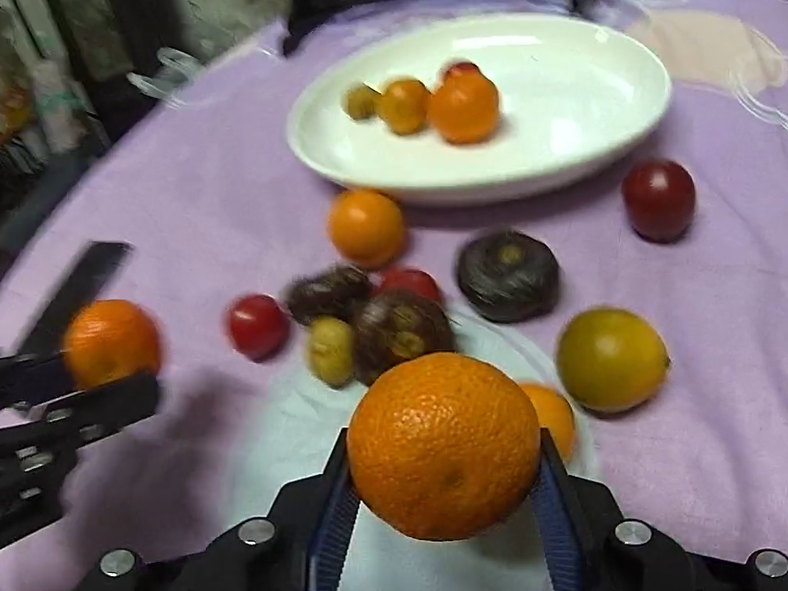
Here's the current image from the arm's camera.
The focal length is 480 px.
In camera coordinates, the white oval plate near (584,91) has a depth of 30.7 centimeters.
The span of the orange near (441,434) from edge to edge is 4.1 centimeters.
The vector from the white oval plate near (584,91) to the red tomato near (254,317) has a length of 26.6 centimeters.
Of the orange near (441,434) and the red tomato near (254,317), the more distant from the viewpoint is the red tomato.
